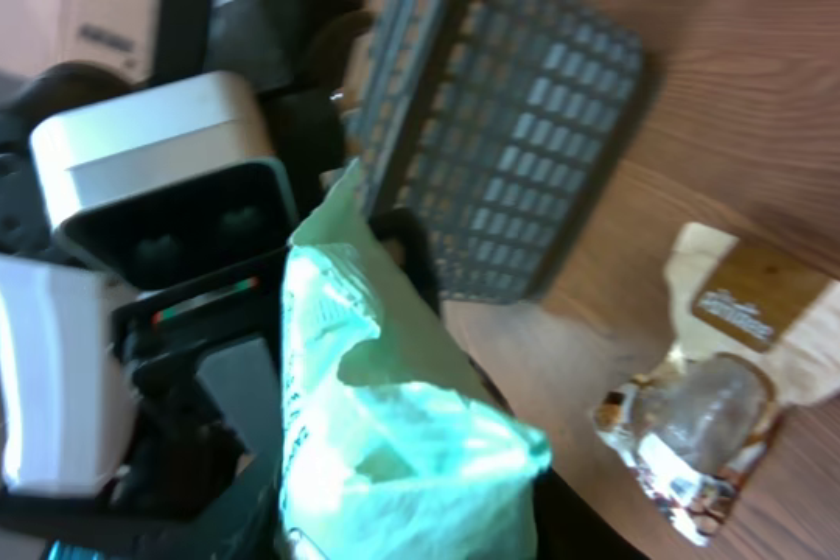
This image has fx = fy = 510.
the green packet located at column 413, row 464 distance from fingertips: 3 cm
